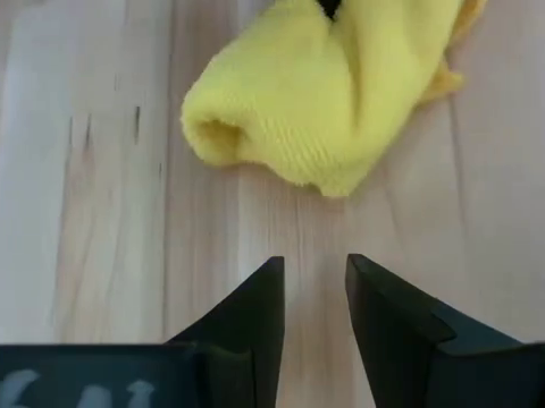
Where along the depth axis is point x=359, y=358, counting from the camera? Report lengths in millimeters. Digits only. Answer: 131
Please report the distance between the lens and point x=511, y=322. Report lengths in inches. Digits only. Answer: 4.8
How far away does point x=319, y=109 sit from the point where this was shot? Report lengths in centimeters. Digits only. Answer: 11.8
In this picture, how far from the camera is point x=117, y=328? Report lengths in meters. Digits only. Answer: 0.154
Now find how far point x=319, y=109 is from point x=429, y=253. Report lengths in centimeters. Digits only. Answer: 6.6
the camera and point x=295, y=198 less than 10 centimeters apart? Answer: No.
